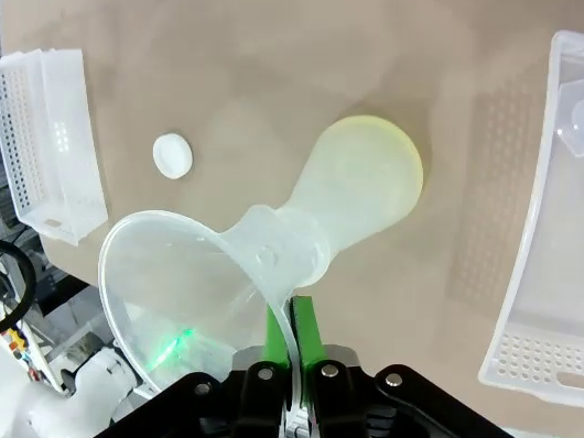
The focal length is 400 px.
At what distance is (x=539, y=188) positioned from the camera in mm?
235

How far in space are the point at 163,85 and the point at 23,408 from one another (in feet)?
2.170

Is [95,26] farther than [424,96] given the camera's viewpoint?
Yes

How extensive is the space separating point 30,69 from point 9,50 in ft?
0.320

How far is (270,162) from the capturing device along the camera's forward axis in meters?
0.412

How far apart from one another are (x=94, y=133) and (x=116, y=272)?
438 mm

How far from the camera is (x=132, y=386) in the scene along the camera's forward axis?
75.0 centimetres

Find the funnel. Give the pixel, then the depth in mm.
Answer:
(182, 286), 181 mm

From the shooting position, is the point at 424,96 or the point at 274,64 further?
the point at 274,64

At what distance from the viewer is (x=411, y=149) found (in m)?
0.327

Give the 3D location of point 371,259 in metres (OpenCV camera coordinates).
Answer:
(0.082, 0.041, 0.402)

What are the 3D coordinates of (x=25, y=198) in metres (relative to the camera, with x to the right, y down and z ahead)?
(-0.488, -0.038, 0.619)

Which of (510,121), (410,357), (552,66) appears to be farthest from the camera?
(410,357)

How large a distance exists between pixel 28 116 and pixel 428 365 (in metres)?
0.732

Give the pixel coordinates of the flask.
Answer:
(358, 186)

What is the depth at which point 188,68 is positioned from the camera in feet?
1.341

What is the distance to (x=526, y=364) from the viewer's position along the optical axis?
312mm

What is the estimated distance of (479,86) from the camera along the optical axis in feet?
0.953

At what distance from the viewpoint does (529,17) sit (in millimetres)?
247
